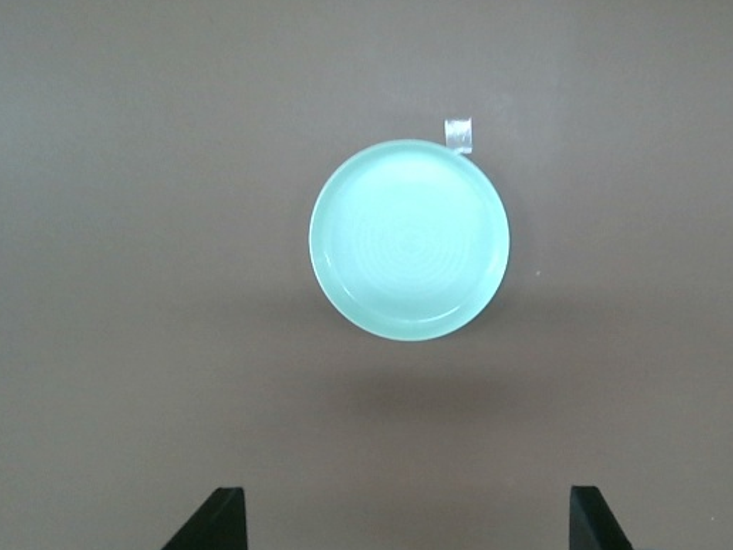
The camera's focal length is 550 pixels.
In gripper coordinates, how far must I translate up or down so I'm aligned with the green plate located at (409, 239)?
up by 0.080 m

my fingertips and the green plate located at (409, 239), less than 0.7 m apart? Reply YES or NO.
YES

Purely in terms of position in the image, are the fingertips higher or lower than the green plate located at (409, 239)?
lower

